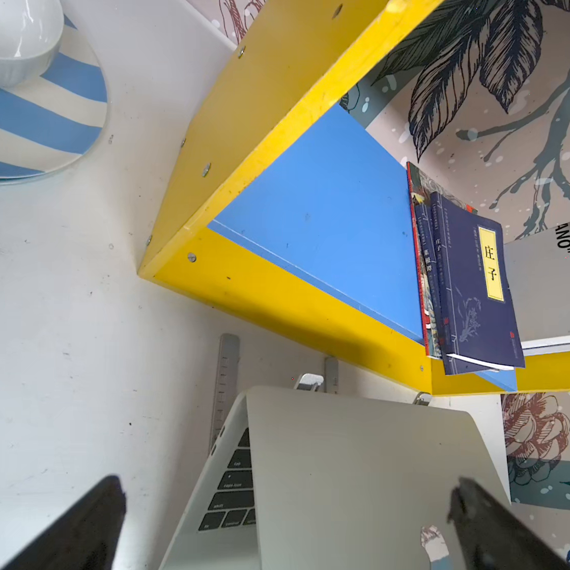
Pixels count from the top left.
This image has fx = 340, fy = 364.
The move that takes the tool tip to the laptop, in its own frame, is 0.013 meters to the right, 0.112 meters down and 0.061 meters forward.
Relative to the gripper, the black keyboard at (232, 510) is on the left.
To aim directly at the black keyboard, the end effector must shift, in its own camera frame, down.
